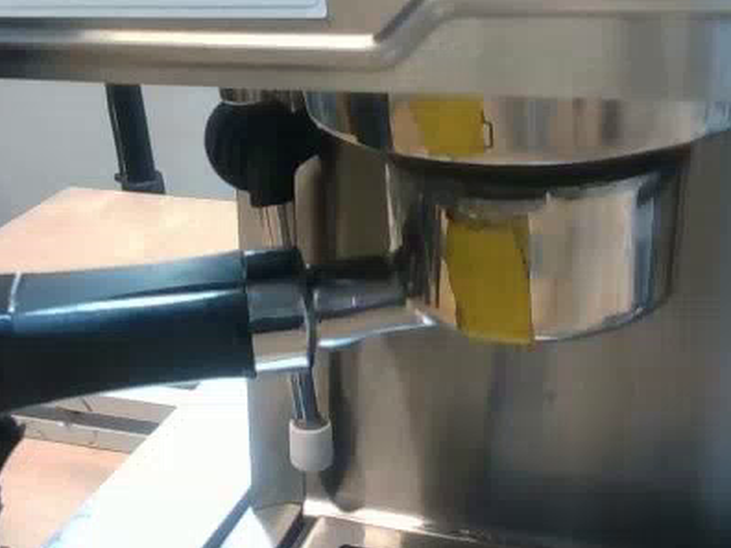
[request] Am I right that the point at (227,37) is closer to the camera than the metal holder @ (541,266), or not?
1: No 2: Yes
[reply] 2
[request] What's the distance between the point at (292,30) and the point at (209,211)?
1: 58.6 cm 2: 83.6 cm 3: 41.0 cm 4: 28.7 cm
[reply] 1
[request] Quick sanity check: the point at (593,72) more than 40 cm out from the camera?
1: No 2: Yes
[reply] 1
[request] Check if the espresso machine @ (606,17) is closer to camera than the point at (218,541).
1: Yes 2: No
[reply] 1
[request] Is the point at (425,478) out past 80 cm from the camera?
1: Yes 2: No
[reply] 2
